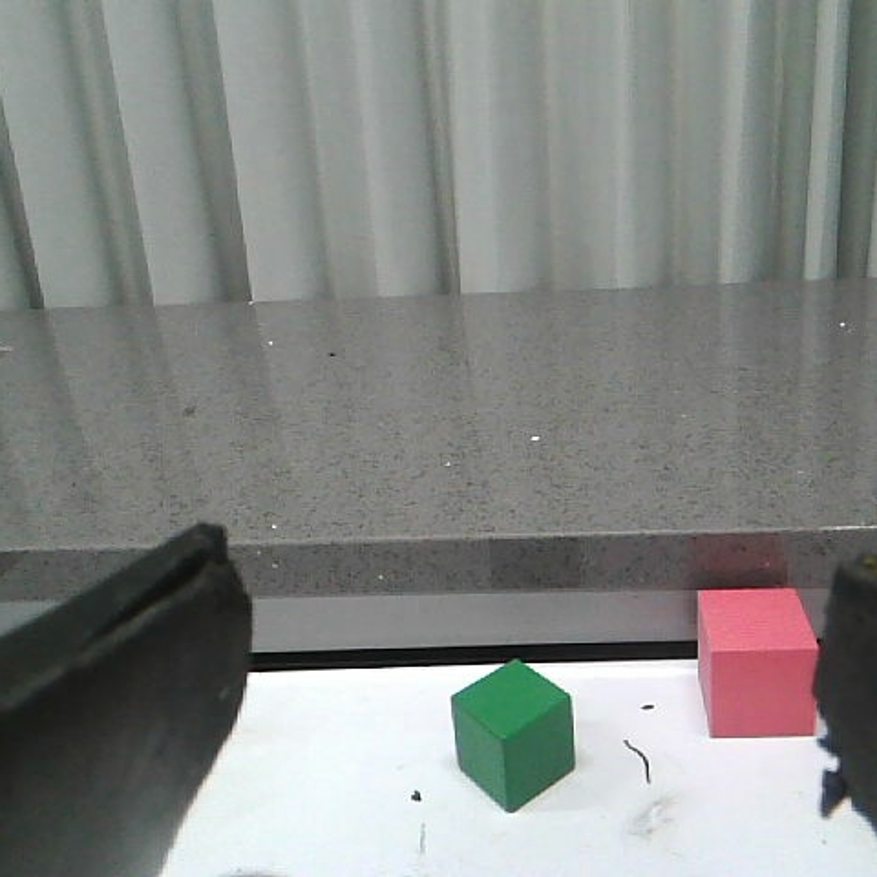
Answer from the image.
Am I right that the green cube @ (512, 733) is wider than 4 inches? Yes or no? no
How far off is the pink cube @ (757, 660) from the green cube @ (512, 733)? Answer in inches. The distance is about 6 inches.
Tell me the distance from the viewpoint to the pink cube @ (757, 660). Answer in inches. Its depth is about 20 inches.
